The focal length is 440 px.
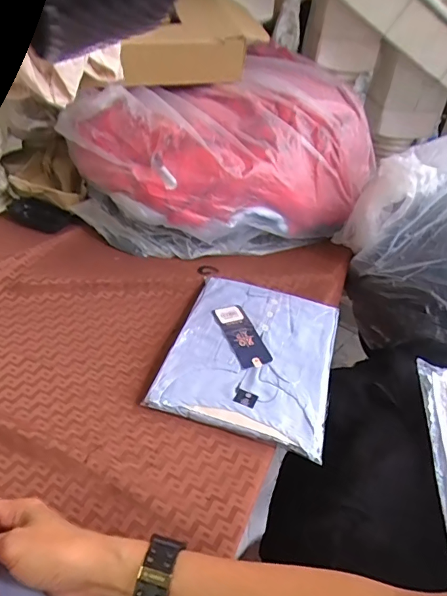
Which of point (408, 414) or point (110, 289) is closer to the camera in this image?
point (408, 414)

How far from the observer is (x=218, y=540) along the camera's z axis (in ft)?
1.413

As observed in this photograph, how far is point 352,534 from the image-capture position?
0.464 m

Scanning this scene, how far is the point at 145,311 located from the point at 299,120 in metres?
0.399

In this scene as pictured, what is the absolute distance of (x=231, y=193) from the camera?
26.01 inches

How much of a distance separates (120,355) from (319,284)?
355 millimetres

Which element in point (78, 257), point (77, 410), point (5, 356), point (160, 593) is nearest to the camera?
point (160, 593)

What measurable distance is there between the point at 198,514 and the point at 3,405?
268mm

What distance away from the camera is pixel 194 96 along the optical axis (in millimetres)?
719

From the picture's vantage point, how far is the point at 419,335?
0.725 meters

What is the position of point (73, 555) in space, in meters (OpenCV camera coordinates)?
(-0.111, 0.192, 0.326)

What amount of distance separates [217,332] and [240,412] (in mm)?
130

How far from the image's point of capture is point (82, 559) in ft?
1.069

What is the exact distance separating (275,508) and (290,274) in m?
0.371

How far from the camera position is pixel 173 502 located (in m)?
0.455

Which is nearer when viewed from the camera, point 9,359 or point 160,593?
point 160,593

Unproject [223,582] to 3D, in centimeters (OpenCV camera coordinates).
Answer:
(0.0, 20.9, 32.1)

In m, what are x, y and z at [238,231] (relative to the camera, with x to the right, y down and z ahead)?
(0.024, -0.109, 0.721)

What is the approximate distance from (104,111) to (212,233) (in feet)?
0.806

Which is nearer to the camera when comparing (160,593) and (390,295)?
(160,593)

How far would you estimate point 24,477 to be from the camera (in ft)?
1.513

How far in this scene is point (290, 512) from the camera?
53.9cm

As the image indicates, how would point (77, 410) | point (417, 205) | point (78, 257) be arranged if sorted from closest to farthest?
point (77, 410)
point (417, 205)
point (78, 257)
